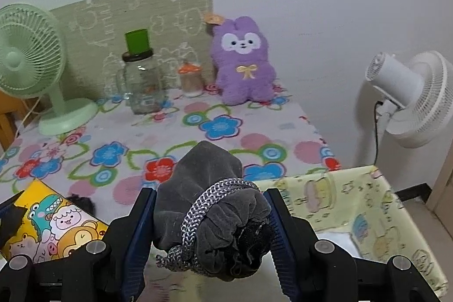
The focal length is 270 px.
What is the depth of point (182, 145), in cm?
47.8
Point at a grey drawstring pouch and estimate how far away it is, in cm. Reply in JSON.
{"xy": [211, 216], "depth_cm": 9.0}
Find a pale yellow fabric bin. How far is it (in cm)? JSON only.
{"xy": [364, 199], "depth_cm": 24.0}
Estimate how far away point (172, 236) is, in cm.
9.5
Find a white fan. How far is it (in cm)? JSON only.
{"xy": [412, 94], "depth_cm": 55.3}
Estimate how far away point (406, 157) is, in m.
0.920
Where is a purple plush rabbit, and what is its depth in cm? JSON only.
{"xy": [244, 63], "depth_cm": 57.7}
